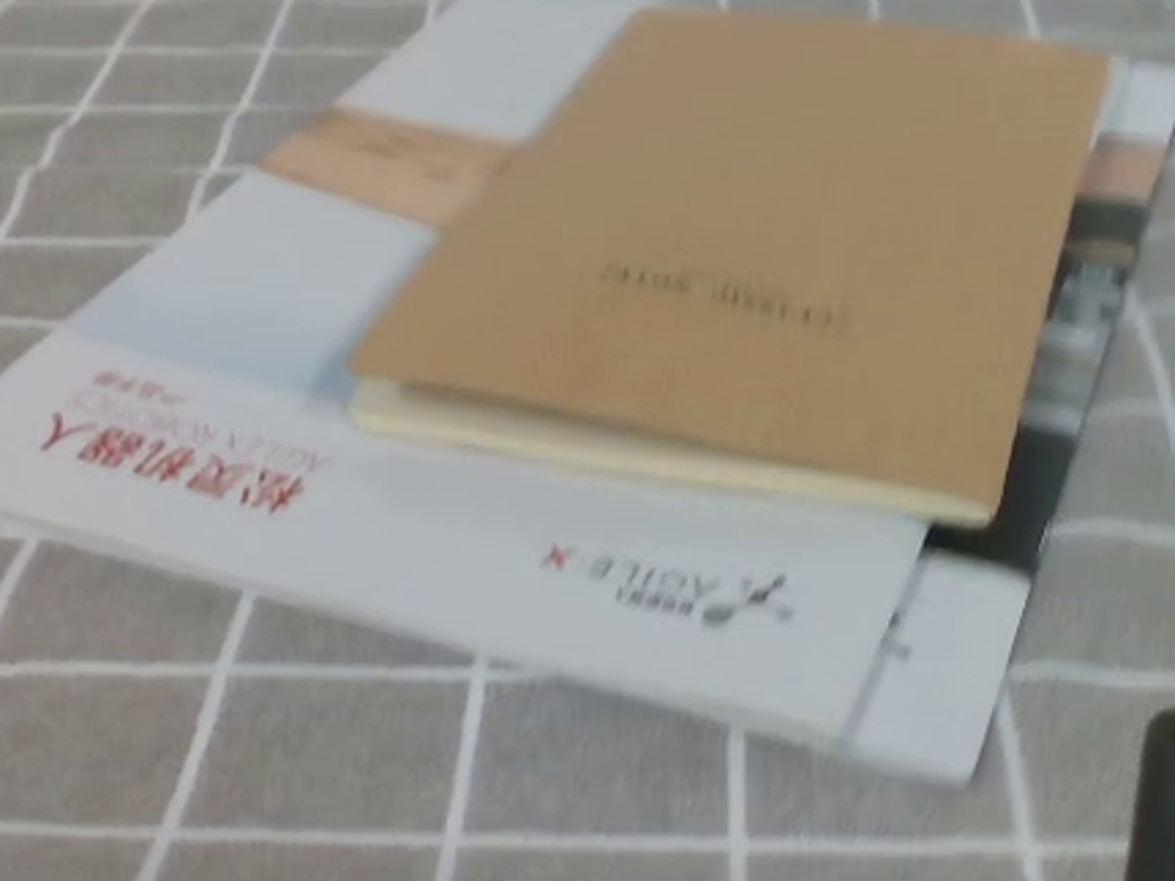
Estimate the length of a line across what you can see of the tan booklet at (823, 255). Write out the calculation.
Actual span ≈ 14.4 cm
Edge pixels: (467, 202), (1049, 290)
Apparent span = √((1049 - 467)² + (290 - 202)²) = 589 px
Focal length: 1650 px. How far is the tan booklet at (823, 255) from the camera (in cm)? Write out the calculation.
Depth = focal length × actual span / apparent span = 1650 × 14.4 / 589 = 40.3 cm
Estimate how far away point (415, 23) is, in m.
0.530
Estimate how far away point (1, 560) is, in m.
0.340
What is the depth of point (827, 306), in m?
0.373
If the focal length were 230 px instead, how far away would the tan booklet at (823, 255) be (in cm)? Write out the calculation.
Depth = focal length × actual span / apparent span = 230 × 14.4 / 589 = 5.6 cm
